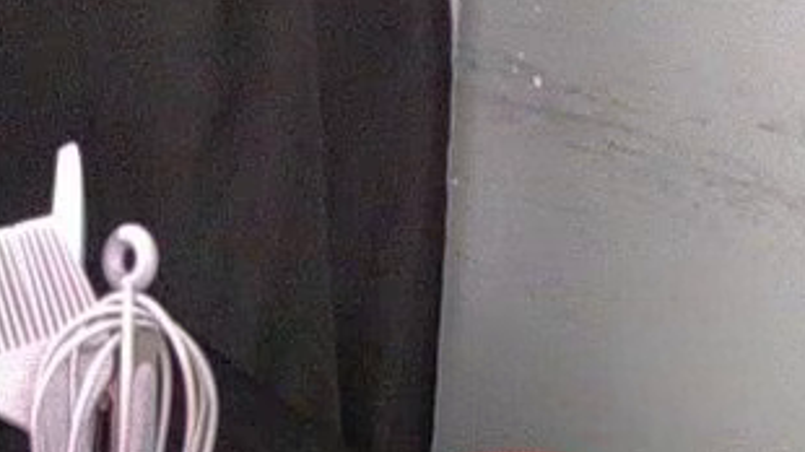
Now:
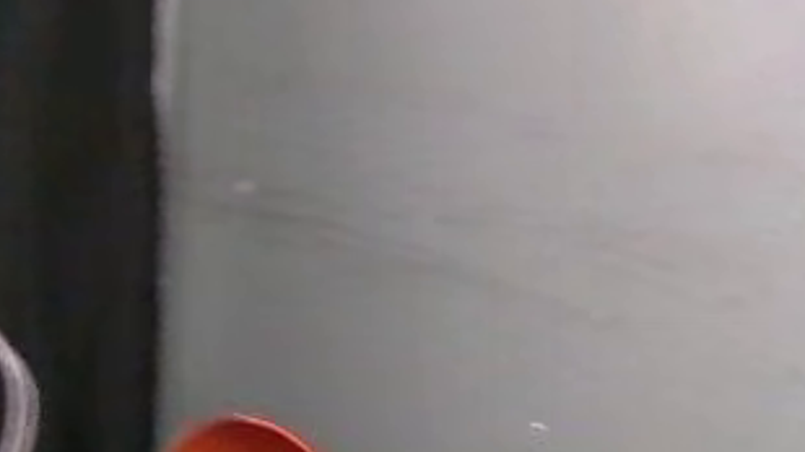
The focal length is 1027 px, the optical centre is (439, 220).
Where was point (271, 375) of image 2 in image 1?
[558, 288]
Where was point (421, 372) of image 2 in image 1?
[727, 303]
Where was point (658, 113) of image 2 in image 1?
out of view
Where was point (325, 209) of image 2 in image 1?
[625, 109]
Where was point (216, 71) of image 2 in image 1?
out of view
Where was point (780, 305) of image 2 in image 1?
out of view
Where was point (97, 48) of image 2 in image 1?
out of view
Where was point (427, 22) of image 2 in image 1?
out of view
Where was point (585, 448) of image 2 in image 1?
out of view
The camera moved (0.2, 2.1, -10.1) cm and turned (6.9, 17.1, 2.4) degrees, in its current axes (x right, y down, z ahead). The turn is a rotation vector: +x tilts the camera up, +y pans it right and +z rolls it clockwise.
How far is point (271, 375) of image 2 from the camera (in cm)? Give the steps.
Same point in image 1: (558, 288)
Lens distortion: small
With the camera's turn undone = (558, 288) rotated by (-6.9, -17.1, -2.4) degrees = (254, 417)
Disparity in y = 417 − 375 = 42 px
Pixels from centre = 417 − 220 = 197 px
Depth = (focal length × move down − pixels from centre × move ahead) / disparity = (1027 × 2.1 − 197 × (-10.1)) / 42 = (2156.7 − (-1989.7)) / 42 = 4146.4 / 42 = 98.7 cm
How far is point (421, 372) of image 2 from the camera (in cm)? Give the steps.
Same point in image 1: (727, 303)
Lens distortion: small
With the camera's turn undone = (727, 303) rotated by (-6.9, -17.1, -2.4) degrees = (421, 419)
Disparity in y = 419 − 372 = 47 px
Pixels from centre = 419 − 220 = 199 px
Depth = (focal length × move down − pixels from centre × move ahead) / disparity = (1027 × 2.1 − 199 × (-10.1)) / 47 = (2156.7 − (-2009.9)) / 47 = 4166.6 / 47 = 88.7 cm
